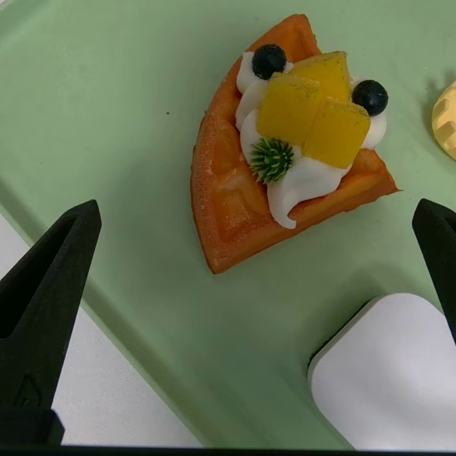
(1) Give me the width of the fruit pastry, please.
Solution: 7.7 cm
